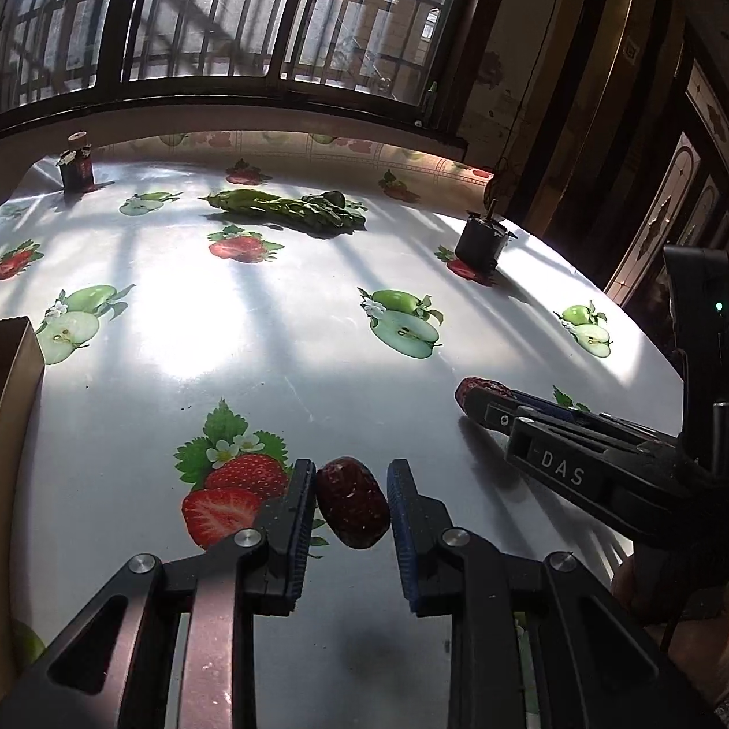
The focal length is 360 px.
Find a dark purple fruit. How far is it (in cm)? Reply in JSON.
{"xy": [352, 502], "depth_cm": 11.2}
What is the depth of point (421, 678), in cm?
11.1
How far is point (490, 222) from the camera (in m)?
0.402
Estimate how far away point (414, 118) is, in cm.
109.5
